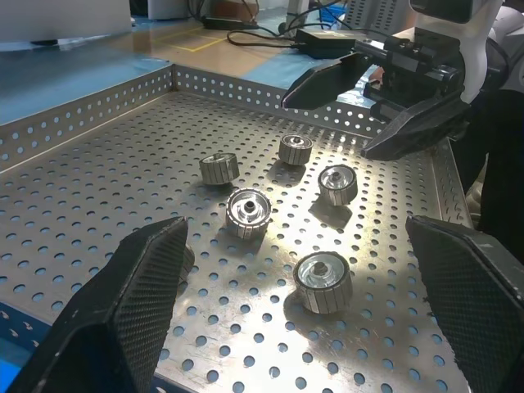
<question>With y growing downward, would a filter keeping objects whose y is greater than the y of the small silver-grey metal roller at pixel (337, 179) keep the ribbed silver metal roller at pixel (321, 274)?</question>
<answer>yes</answer>
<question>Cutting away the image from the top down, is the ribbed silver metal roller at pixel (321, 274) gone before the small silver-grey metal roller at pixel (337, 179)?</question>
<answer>no</answer>
